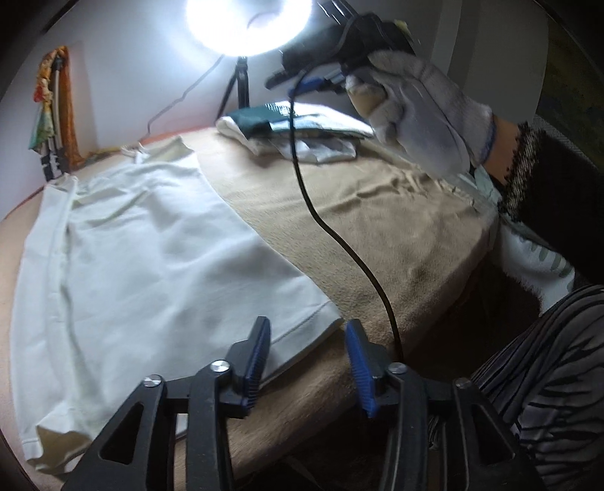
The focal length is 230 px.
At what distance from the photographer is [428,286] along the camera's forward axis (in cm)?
19.8

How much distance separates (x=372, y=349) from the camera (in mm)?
92

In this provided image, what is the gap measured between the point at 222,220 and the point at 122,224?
0.392ft

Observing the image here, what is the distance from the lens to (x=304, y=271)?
18.8 centimetres

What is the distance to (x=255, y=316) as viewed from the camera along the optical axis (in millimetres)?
144

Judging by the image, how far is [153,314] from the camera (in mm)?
130

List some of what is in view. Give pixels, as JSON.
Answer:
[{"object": "black cable", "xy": [343, 244]}]

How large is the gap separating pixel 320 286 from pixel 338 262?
34 mm

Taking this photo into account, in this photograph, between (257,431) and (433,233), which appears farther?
(433,233)

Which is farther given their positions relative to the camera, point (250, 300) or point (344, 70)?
point (344, 70)

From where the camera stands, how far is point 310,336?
139 millimetres

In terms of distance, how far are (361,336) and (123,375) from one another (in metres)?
0.143

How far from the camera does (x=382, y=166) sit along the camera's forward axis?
15.66 inches

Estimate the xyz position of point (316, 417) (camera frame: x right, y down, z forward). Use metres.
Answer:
(0.006, 0.090, 0.113)

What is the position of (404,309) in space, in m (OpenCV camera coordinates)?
(0.081, 0.039, 0.176)

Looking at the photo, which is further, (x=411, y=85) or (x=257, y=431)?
(x=411, y=85)

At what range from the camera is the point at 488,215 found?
0.398 m

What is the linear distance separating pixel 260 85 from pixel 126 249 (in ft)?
2.074
